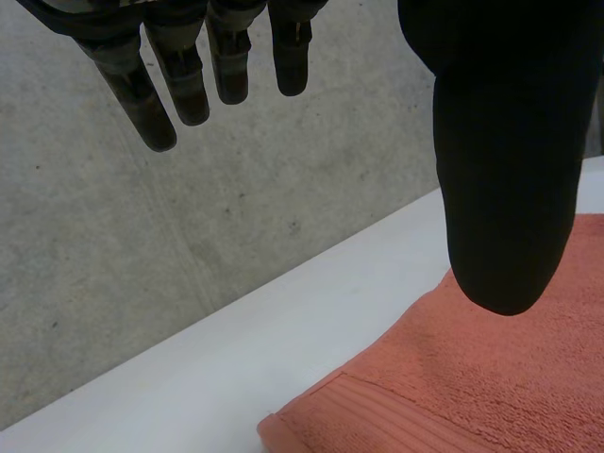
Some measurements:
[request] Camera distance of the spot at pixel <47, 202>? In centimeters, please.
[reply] 53.5 centimeters.
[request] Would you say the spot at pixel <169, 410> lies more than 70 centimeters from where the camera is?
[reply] No.
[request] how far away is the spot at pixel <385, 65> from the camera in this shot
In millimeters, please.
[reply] 864 millimeters.
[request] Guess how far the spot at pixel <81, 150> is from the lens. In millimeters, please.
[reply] 558 millimeters.
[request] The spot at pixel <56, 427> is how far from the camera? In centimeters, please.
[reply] 44.8 centimeters.
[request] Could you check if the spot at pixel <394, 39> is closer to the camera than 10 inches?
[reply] No.
